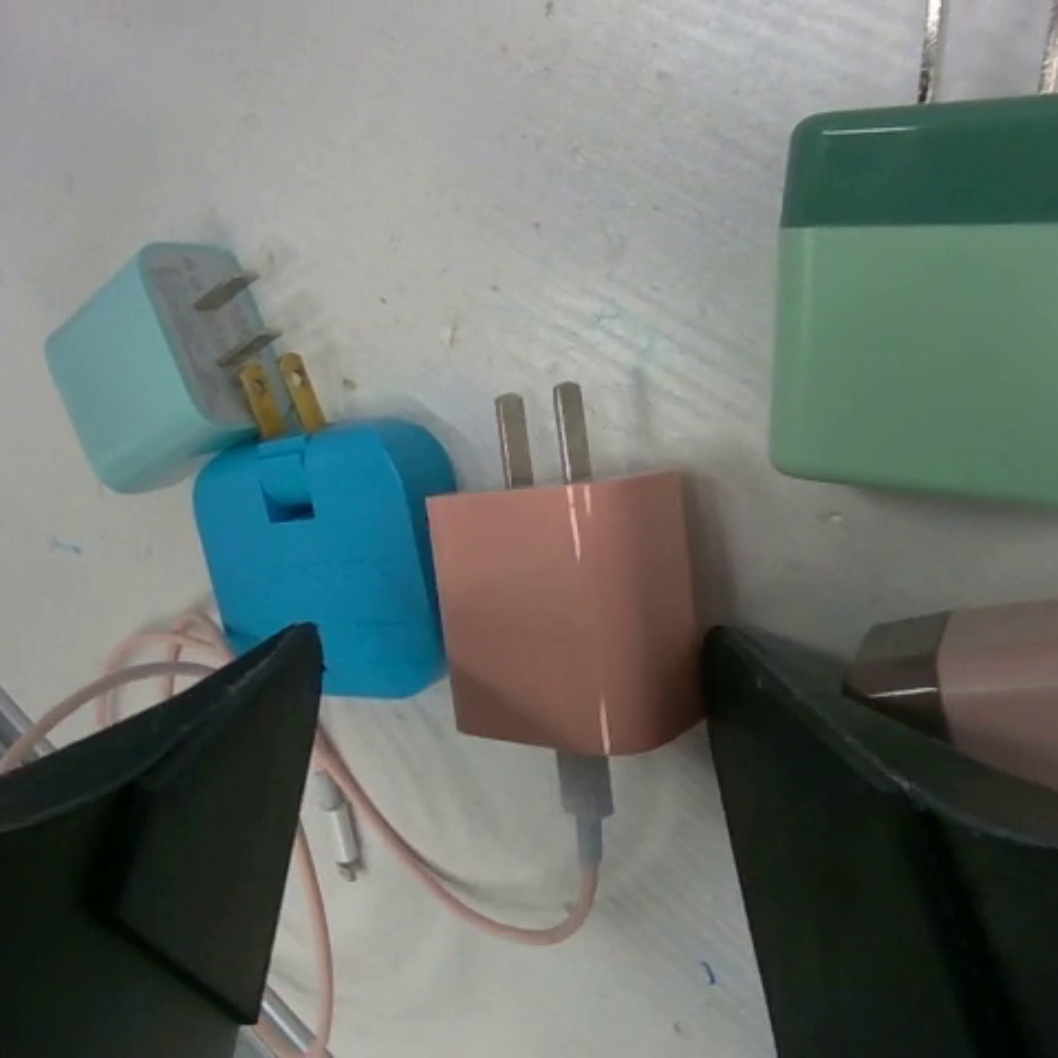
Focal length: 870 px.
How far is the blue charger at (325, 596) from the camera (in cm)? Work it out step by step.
Real size ≈ 5.6 cm
Opposite edges: (325, 430), (325, 691)
Size in the image = 691 − 430 = 261 px
Depth = focal length × real size ÷ size in the image = 870 × 5.6 ÷ 261 = 18.7 cm
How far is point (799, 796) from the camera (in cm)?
9.9
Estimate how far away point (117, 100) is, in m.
0.198
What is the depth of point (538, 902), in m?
0.191
